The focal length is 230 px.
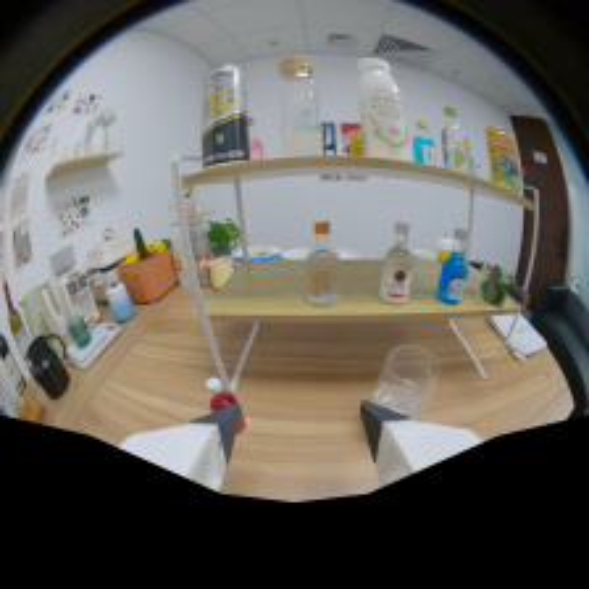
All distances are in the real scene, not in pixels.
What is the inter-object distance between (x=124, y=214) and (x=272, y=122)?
1485 millimetres

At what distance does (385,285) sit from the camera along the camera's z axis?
26.1 cm

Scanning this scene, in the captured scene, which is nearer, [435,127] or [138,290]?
[138,290]

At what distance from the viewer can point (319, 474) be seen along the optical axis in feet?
0.714

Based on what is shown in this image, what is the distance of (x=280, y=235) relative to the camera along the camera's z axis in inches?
81.54

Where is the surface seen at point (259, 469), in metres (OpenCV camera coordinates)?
(-0.045, 0.220, 0.227)

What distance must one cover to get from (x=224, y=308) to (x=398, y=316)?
0.215m

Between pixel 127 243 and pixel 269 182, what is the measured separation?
147.9 centimetres

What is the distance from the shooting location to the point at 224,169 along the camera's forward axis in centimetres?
19.3

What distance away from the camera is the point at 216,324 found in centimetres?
54.0

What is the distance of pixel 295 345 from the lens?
457mm

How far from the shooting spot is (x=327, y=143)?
1.619m

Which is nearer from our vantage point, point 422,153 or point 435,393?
point 422,153

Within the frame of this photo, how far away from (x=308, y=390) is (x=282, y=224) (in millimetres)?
1857

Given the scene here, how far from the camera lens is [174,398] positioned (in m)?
0.331

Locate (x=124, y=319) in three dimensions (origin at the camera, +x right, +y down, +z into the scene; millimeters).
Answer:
(-518, 71, 558)

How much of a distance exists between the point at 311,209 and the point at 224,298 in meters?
1.812

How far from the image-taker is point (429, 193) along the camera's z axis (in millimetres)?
1712

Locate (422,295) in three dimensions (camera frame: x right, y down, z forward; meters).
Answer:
(0.175, 0.000, 0.282)

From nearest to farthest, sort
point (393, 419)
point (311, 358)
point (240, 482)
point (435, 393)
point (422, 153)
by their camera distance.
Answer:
point (393, 419) → point (240, 482) → point (422, 153) → point (435, 393) → point (311, 358)

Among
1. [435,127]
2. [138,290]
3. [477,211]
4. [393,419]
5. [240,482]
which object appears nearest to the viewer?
[393,419]

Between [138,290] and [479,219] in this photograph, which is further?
[479,219]

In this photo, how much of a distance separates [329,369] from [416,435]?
32.4 cm
